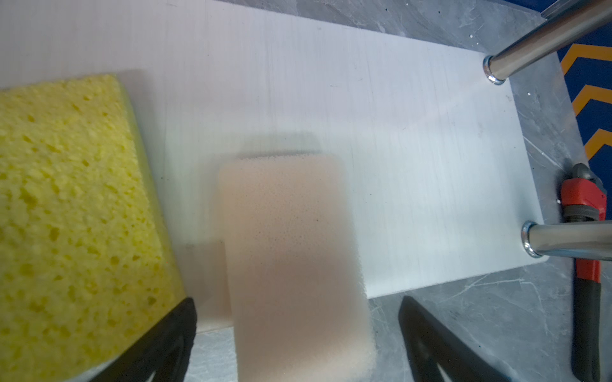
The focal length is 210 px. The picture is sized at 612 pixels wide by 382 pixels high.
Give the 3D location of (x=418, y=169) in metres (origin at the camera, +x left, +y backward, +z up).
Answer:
(-0.092, -0.165, 0.013)

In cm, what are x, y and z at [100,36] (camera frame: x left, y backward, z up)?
(11.1, -12.0, 7.9)

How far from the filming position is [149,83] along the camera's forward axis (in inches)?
4.81

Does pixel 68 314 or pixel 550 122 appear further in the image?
pixel 550 122

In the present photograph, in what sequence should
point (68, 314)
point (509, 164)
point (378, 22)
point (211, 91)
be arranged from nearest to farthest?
point (68, 314) → point (211, 91) → point (509, 164) → point (378, 22)

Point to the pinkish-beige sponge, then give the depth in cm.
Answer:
[291,238], 11.0 cm

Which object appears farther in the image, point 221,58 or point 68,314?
point 221,58

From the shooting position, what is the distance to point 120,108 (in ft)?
0.344

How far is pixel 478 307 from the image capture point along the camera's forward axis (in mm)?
241

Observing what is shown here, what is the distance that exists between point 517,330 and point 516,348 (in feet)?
0.062

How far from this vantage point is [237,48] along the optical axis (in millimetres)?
141

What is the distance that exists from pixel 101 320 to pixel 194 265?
3.9cm

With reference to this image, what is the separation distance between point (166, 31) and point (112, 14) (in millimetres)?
28

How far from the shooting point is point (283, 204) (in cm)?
11.1

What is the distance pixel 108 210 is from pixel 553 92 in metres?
0.591

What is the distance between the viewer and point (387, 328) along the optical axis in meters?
0.207

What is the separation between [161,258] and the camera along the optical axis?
9.9 cm

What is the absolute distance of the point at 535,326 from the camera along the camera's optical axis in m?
0.261
